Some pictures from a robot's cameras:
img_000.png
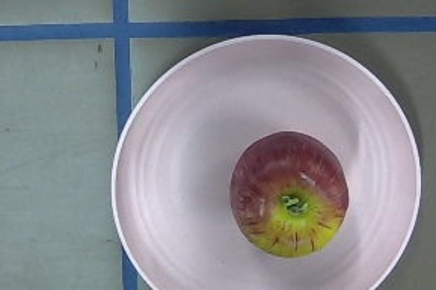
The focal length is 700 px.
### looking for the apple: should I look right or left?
Right

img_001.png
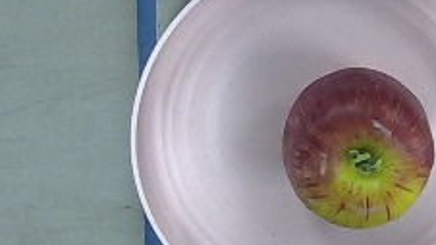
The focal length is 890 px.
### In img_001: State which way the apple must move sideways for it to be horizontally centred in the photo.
Left

